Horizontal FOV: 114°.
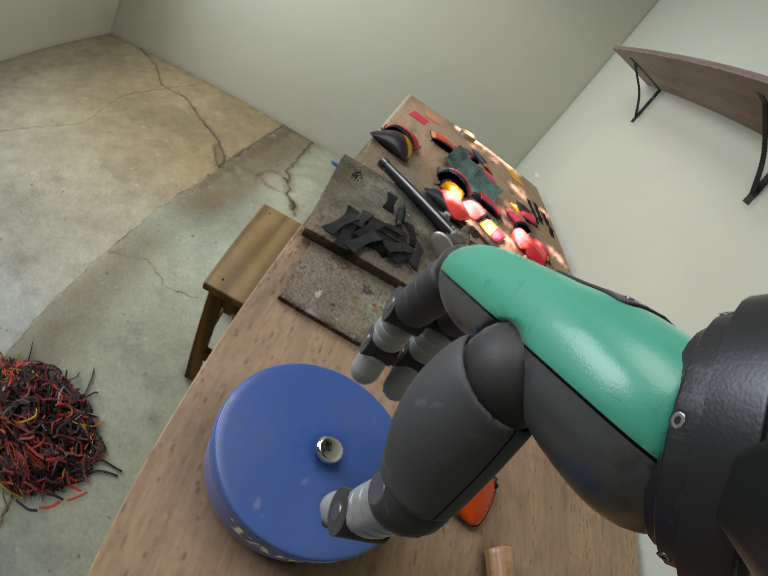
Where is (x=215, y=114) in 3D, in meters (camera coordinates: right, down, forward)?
(-0.955, -0.983, 1.882)

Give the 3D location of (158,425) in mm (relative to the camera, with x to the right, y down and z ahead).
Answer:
(-574, 350, 819)

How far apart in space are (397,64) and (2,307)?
2103 millimetres

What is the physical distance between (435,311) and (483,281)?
0.063 meters

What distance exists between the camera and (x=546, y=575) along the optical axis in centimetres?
34.5

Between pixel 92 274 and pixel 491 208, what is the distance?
1.194m

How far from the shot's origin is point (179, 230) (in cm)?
125.5

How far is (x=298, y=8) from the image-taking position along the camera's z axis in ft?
5.759

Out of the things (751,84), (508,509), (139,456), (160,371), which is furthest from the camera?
(160,371)

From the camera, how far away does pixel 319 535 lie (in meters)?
0.218

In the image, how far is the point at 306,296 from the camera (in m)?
0.435

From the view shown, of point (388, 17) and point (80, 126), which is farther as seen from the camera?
point (388, 17)

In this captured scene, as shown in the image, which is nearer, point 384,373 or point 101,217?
point 384,373

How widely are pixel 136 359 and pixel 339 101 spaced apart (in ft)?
5.932

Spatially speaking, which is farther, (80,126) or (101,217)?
(80,126)

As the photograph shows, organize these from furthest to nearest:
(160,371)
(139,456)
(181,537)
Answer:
(160,371)
(139,456)
(181,537)

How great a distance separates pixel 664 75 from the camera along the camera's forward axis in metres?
0.899

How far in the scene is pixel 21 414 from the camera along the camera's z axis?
0.567m

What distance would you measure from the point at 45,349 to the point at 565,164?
80.69 inches

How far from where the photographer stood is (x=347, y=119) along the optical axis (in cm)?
214.1

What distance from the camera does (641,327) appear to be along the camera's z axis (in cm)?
7.1

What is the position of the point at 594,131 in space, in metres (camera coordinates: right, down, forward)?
(0.941, -0.699, 1.443)

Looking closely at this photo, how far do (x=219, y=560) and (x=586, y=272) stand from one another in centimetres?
116.7
